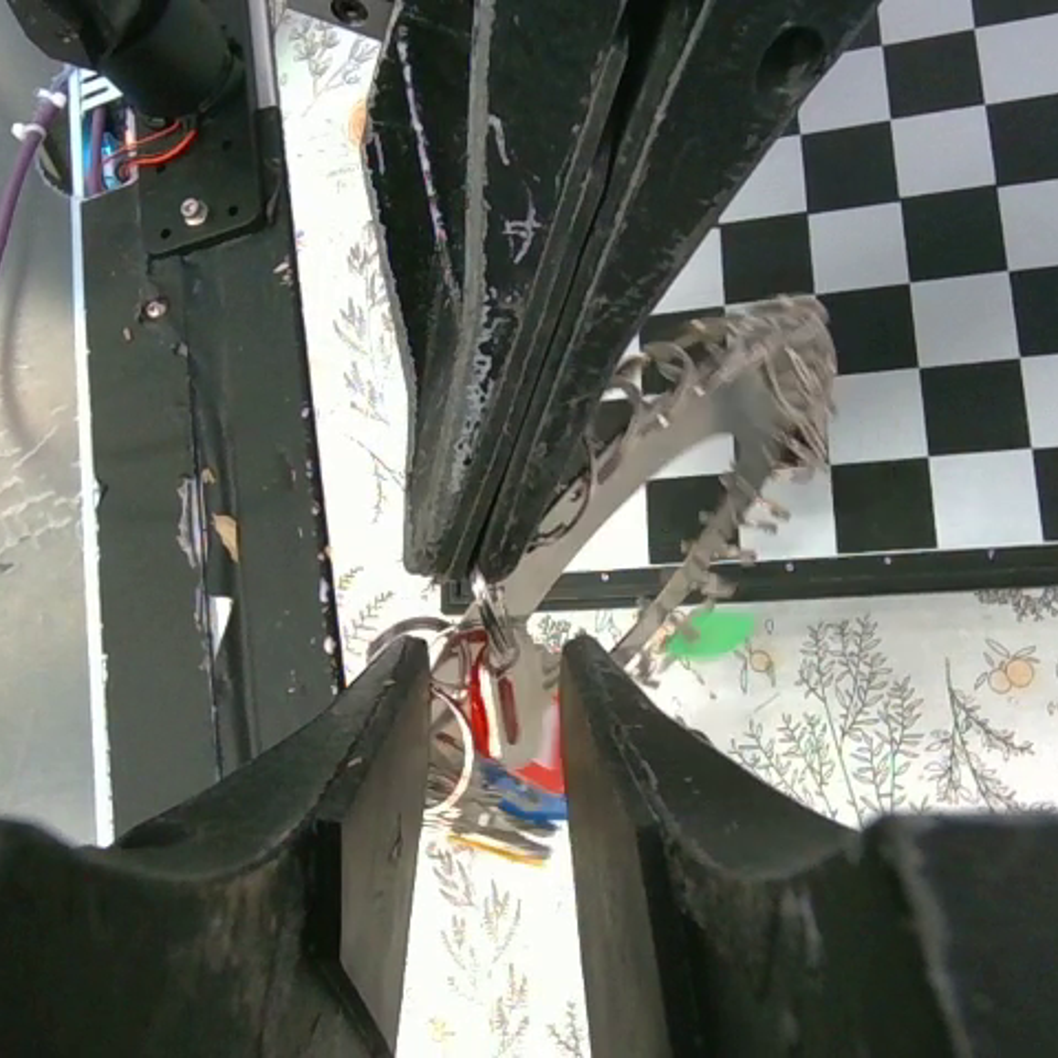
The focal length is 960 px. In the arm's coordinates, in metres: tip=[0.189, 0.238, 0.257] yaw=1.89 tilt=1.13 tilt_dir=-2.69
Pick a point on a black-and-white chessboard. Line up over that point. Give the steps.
Black-and-white chessboard: pixel (1012, 214)
Spot straight below the gripper: (672, 723)
Error right in the image ≈ 0.143 m
Error up in the image ≈ 0.190 m
Image right, in the arm's axes = (cos(yaw), sin(yaw)) = (cos(1.89), sin(1.89)) = (-0.314, 0.949)
Image up, in the arm's axes = (-sin(yaw), cos(yaw)) = (-0.949, -0.314)
Move = error right × image right + error up × image up = 0.143 × (-0.314, 0.949) + 0.190 × (-0.949, -0.314) = (-0.225, 0.076) m
New position = tip + move = (0.189, 0.238) + (-0.225, 0.076) = (-0.036, 0.314) m
Length of the move = √((-0.225)² + 0.076²) = 0.237 m
Lined up already (within 0.02 m)? 0.237 ≥ 0.02, so no
